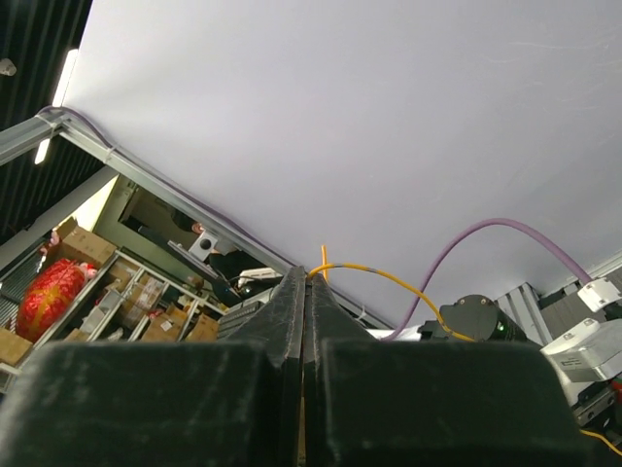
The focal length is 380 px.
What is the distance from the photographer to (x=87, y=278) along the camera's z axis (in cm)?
365.6

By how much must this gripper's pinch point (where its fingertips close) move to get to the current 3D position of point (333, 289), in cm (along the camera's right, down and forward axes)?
(5.1, 11.0, 71.8)

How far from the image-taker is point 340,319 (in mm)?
95

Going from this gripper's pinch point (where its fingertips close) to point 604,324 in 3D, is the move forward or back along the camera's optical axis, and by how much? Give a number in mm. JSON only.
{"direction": "forward", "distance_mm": 111}

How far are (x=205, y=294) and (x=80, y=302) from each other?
1239 millimetres

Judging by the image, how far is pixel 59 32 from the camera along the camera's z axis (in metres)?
2.632

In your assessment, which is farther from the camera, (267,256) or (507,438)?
(267,256)

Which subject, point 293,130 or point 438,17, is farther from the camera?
point 293,130

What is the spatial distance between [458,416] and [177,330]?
13.664 ft

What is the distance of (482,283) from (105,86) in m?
0.819

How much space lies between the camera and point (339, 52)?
57.5cm

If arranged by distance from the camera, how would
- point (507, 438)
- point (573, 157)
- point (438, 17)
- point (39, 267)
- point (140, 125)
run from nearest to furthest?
1. point (507, 438)
2. point (438, 17)
3. point (573, 157)
4. point (140, 125)
5. point (39, 267)

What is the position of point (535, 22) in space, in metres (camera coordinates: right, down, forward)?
(0.307, -0.290, 0.520)

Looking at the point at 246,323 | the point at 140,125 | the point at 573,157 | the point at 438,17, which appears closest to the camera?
the point at 246,323

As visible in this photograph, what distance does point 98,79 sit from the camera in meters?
0.652

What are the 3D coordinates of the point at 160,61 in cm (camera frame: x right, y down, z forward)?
(-24.9, -28.1, 61.9)

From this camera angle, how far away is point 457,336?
0.351m

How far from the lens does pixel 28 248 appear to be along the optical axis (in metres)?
3.774

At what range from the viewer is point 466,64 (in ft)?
1.844

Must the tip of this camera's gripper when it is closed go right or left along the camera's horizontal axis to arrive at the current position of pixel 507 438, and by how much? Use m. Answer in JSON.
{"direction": "right", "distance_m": 0.018}

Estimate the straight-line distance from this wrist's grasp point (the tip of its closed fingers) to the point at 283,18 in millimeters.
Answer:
529

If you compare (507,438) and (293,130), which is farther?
(293,130)

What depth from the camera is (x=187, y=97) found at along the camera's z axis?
2.132ft

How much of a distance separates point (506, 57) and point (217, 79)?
447 millimetres

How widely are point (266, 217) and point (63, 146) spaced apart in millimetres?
3777

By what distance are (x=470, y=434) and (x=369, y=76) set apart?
622 millimetres

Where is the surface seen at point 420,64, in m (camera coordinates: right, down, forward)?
(0.162, -0.254, 0.570)
